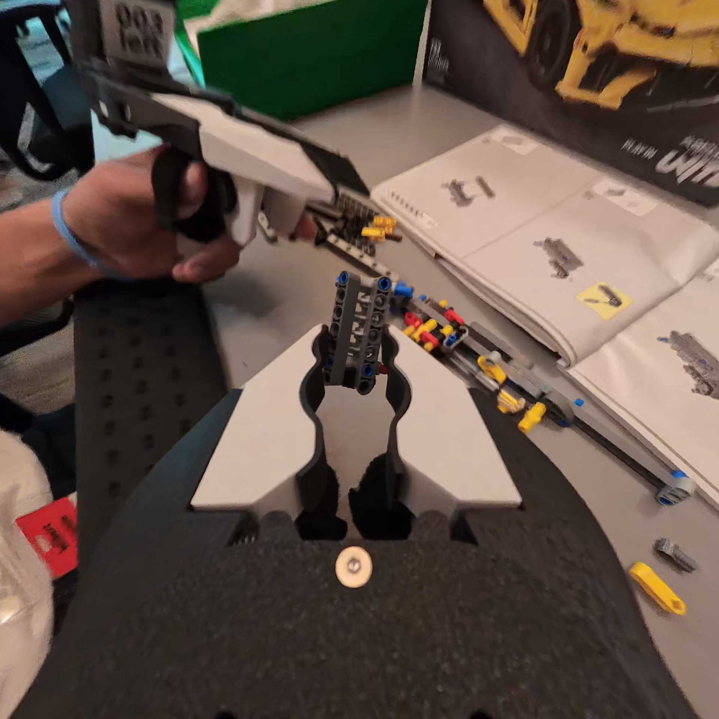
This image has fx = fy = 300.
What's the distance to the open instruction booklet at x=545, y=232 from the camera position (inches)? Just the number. 10.9
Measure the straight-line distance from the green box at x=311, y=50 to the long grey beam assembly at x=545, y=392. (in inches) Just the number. 17.5
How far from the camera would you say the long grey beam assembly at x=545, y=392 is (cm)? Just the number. 20.9
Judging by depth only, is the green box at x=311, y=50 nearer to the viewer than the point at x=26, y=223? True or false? False
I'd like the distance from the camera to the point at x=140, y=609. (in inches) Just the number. 1.8
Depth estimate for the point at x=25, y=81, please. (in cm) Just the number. 74.3
